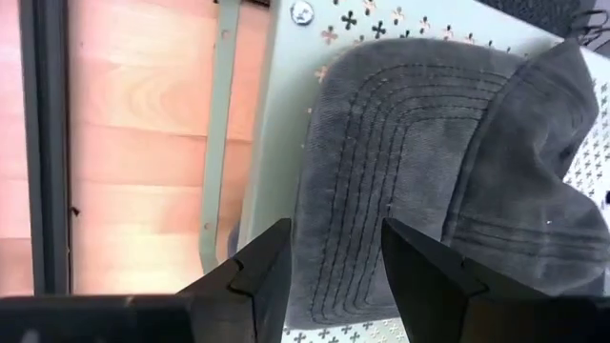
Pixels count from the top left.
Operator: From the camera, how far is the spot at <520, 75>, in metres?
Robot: Roughly 0.157 metres.
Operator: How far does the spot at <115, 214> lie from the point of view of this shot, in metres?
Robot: Roughly 0.237 metres.
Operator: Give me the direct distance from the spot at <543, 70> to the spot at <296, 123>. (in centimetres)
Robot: Roughly 13.6 centimetres.
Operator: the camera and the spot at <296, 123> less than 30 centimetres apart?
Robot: Yes.
